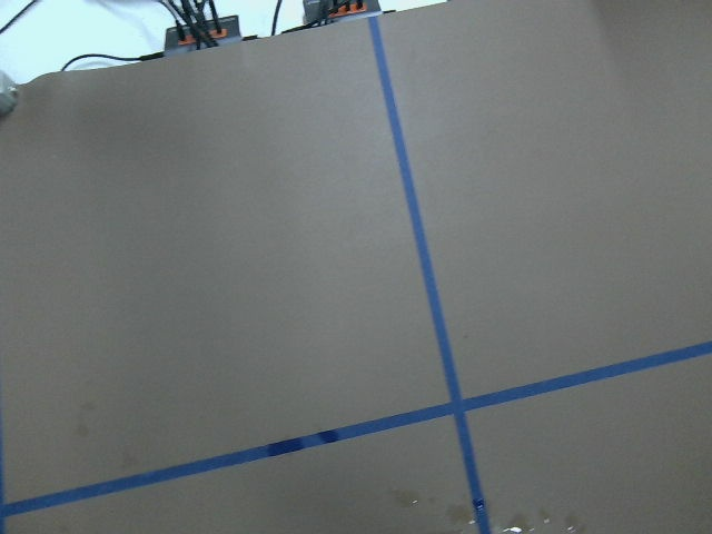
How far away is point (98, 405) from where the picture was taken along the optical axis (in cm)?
43.8

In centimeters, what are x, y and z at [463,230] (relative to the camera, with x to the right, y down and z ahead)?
(10.1, -3.2, 48.4)

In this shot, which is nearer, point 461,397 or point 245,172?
point 461,397

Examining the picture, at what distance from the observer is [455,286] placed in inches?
18.58

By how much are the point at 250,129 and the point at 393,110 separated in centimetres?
14.2

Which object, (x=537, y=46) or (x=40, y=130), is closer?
(x=40, y=130)

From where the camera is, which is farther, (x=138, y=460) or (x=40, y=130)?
(x=40, y=130)

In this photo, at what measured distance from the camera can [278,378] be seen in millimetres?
448

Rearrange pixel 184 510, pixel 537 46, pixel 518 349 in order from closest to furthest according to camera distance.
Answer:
pixel 184 510, pixel 518 349, pixel 537 46

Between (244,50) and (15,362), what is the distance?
14.23 inches

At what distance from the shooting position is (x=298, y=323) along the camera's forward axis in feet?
1.509

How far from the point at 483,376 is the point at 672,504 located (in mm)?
190

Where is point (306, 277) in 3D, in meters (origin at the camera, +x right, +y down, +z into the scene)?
(-0.046, 0.011, 0.470)

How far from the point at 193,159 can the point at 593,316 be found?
0.403 meters

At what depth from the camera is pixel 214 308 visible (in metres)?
0.460

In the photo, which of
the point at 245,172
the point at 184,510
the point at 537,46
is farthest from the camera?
the point at 537,46

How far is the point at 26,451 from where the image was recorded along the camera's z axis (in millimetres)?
427

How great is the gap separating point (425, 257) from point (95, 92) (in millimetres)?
362

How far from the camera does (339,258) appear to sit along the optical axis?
1.558 ft

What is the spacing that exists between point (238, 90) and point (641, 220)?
412 millimetres

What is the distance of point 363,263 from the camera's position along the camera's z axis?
1.557ft

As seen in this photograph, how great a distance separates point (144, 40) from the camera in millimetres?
607

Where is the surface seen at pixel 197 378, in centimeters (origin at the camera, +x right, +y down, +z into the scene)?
(-13.8, 9.9, 44.6)
